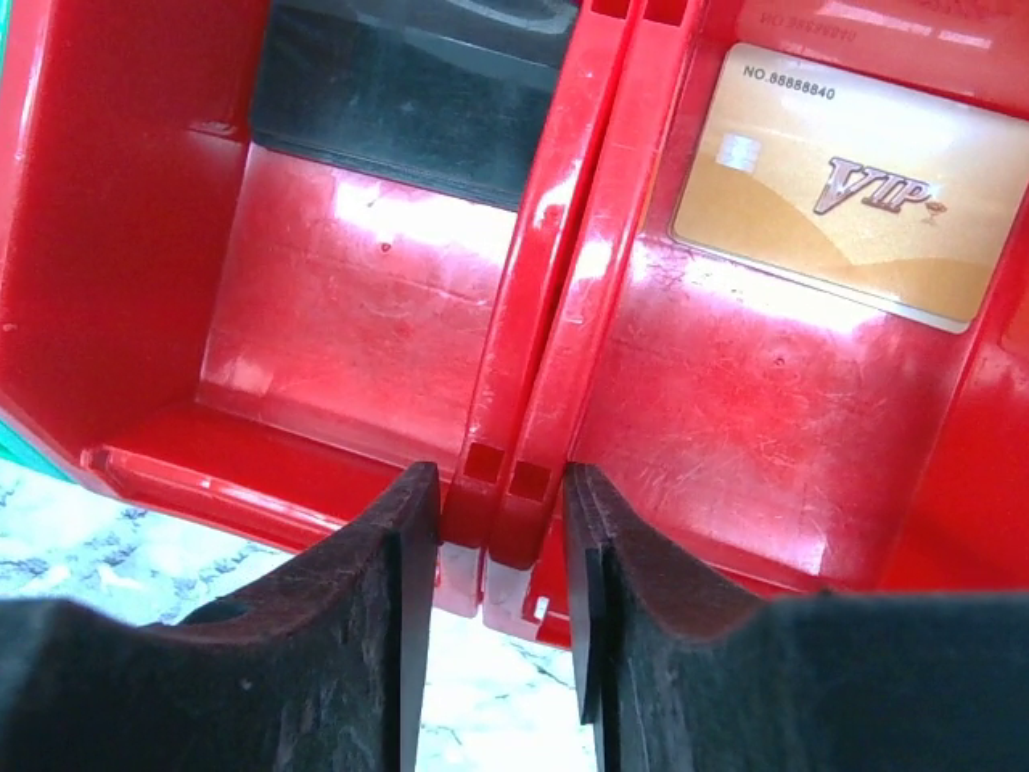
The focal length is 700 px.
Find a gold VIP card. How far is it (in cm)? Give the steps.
Pixel: (859, 177)
Endpoints: (701, 135), (1009, 233)
Size in pixels = sqrt((1009 - 701)^2 + (233 - 135)^2) = 323 px
Actual size: about 9.0 cm
Depth = focal length * actual size / size in pixels = 700 * 9.0 / 323 = 19.5 cm
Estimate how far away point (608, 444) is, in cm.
21.2
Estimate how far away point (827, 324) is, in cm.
20.1
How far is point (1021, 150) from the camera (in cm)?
19.0
